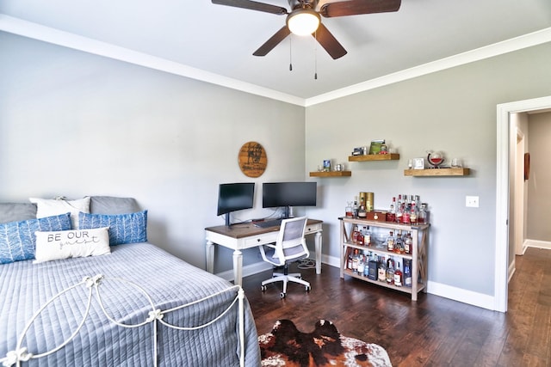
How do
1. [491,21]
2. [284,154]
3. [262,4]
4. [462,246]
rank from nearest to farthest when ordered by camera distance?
[262,4] → [491,21] → [462,246] → [284,154]

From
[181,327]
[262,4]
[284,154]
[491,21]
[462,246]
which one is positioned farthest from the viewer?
[284,154]

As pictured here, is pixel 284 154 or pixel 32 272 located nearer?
pixel 32 272

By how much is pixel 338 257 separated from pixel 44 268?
3357 millimetres

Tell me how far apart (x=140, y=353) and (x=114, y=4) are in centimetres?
229

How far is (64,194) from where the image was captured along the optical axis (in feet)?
7.90

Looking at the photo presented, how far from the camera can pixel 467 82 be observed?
287cm

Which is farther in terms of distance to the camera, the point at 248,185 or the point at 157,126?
the point at 248,185

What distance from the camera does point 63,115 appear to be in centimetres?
242

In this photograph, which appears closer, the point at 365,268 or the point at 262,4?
the point at 262,4

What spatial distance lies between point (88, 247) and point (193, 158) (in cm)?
148

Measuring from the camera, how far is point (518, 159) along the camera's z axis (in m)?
4.51

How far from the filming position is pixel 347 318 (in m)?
2.57

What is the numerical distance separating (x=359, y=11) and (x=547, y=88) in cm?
202

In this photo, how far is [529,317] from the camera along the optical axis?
2557 mm

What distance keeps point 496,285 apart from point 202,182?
10.7ft

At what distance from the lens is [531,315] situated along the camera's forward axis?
2588 millimetres

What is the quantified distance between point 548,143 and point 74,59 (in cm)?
699

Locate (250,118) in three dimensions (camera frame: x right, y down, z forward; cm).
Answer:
(-34, -89, 375)

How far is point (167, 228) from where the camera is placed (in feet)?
9.93

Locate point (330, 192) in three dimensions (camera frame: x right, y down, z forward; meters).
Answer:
(0.82, 0.14, 4.16)

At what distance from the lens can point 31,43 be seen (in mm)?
2281

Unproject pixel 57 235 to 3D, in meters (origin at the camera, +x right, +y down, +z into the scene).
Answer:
(-1.53, 0.37, 1.94)
